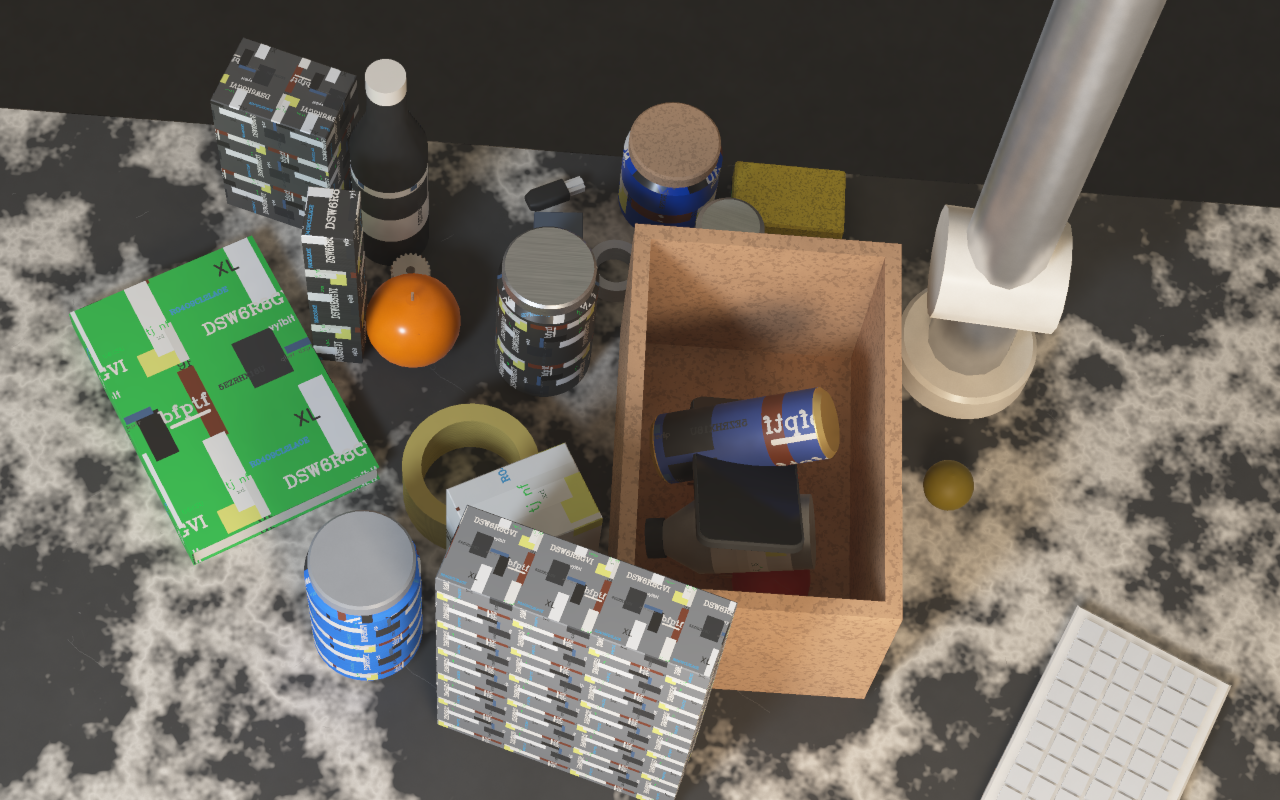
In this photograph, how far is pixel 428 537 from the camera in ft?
5.943

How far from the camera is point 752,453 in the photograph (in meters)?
1.725

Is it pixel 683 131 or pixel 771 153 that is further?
pixel 771 153

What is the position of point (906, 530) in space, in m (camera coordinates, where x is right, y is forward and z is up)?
(0.209, 1.849, -0.102)

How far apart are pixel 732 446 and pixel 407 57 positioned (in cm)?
127.9

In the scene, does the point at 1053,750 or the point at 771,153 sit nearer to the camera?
the point at 1053,750

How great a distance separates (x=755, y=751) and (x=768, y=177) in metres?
0.484

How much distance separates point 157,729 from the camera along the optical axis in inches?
68.29

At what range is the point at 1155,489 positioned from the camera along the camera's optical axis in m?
1.880

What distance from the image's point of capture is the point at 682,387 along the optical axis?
188.6 centimetres

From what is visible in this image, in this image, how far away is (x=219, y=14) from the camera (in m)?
2.878

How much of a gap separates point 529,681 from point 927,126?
4.767 feet

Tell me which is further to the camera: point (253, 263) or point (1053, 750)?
point (253, 263)

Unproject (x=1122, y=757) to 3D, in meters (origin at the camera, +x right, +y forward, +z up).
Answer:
(0.361, 1.762, -0.267)

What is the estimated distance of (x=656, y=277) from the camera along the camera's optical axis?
1.803m

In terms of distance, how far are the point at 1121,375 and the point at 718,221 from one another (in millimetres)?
372

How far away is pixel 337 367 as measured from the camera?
187.5 cm
